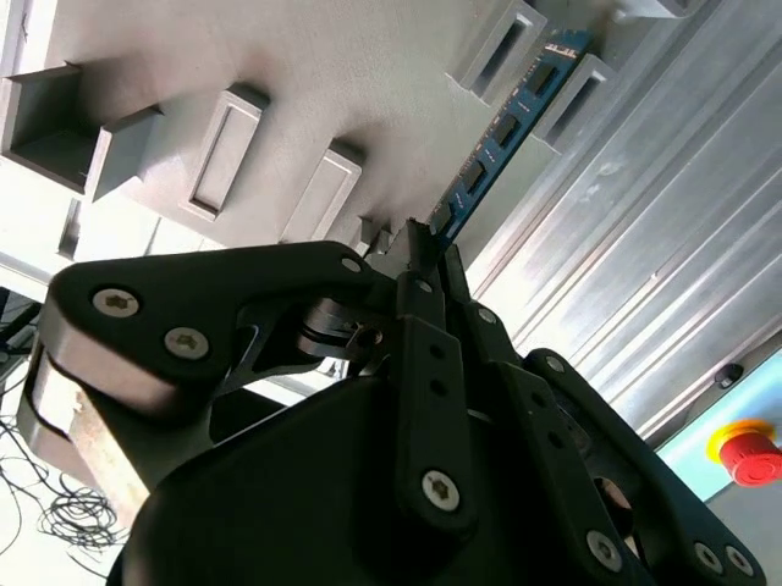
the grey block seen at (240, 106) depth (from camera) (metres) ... 0.197
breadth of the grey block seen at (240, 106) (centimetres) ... 1.7
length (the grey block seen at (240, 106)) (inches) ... 2.4
